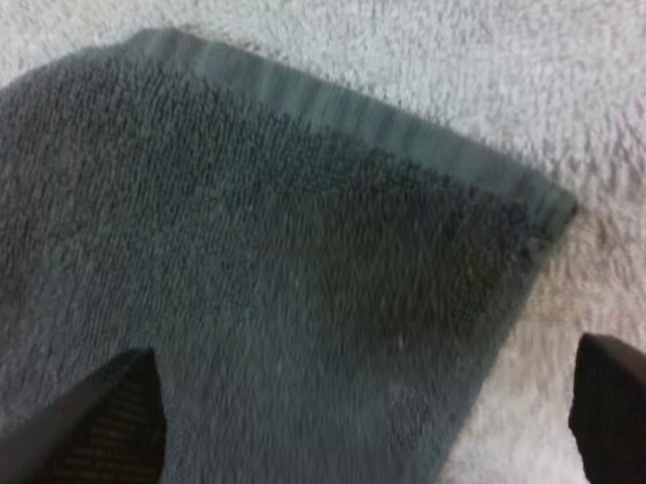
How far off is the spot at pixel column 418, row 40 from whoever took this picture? Close to 16.3 centimeters.
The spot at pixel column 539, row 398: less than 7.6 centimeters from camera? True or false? false
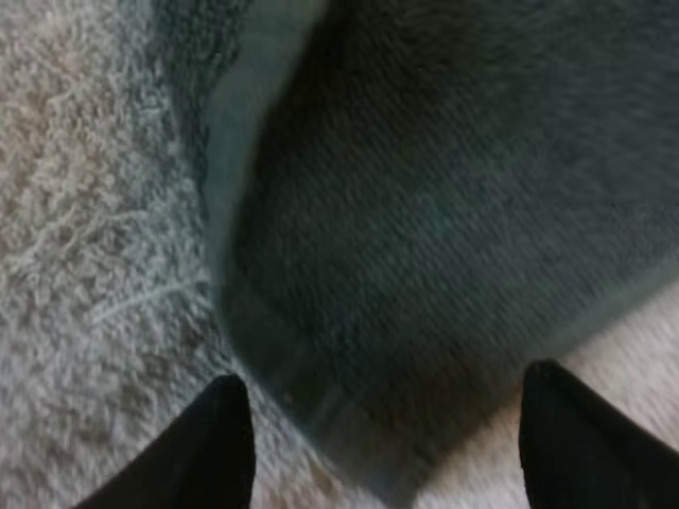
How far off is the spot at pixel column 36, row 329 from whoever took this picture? Close to 12.8 centimeters.
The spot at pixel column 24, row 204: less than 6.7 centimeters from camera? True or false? false
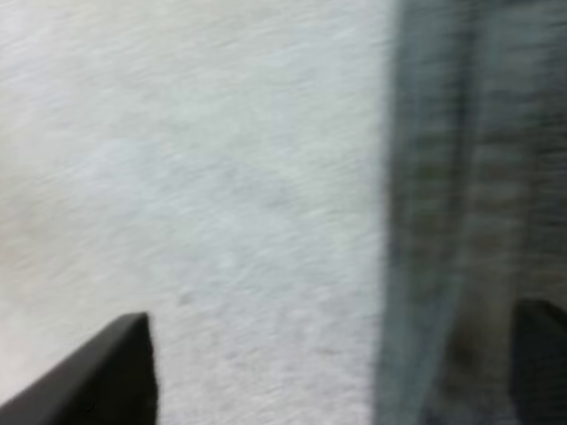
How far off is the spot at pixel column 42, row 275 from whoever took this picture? Close to 36.3 centimeters.
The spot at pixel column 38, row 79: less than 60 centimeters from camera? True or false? true
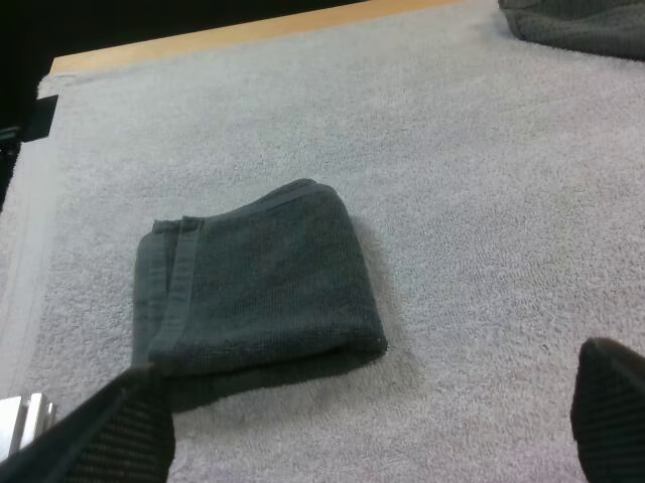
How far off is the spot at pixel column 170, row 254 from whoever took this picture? Close to 39.4 centimeters.
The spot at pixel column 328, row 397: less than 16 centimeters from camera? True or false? false
